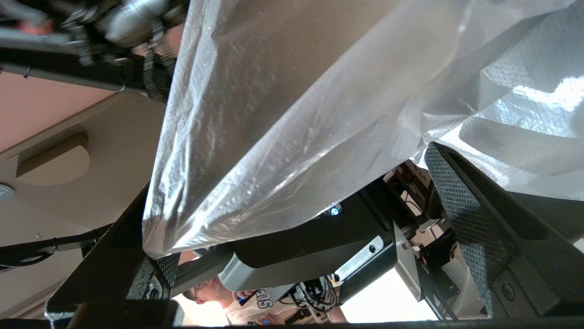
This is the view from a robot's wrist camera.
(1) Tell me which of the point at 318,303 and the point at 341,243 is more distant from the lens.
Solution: point at 318,303
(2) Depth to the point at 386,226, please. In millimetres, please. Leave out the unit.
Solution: 446
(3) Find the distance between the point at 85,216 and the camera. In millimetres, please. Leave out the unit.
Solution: 1005
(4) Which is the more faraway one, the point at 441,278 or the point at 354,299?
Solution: point at 441,278
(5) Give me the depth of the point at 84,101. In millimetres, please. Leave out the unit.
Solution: 722
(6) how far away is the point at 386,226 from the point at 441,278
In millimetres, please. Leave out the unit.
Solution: 248
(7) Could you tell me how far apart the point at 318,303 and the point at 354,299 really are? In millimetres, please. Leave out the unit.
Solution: 92
